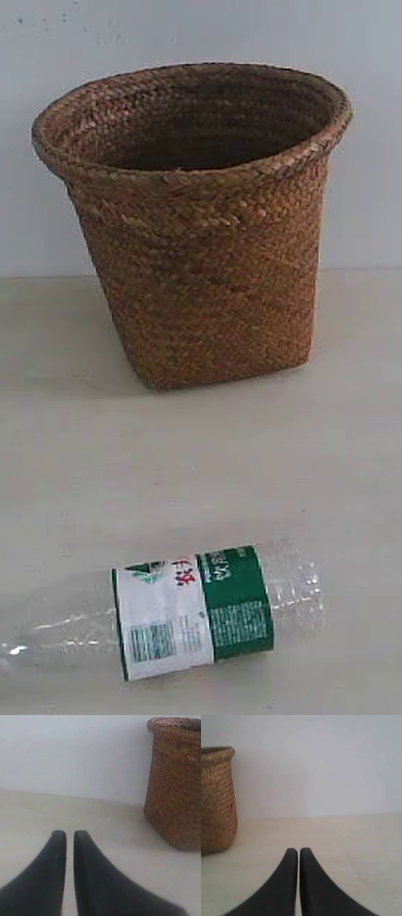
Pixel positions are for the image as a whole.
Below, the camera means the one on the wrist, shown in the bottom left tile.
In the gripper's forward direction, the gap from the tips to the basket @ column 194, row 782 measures 31.9 cm.
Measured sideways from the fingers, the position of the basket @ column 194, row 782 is 20.6 cm right.
